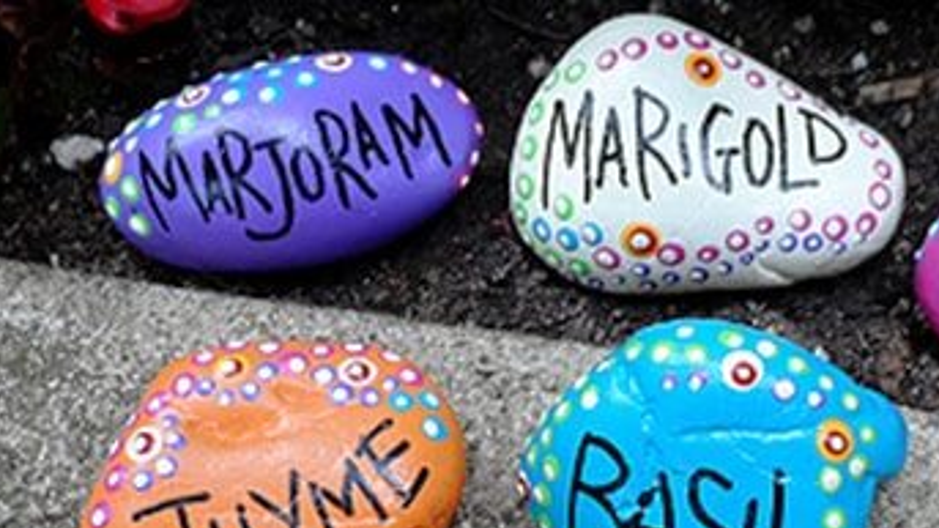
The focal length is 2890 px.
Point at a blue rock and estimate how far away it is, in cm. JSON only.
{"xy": [715, 480], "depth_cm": 50.4}
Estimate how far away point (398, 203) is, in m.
0.591
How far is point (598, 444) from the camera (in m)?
0.510
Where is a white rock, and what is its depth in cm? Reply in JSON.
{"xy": [693, 168], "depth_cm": 56.3}
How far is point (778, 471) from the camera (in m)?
0.504
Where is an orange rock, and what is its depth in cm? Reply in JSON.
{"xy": [277, 488], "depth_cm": 52.0}
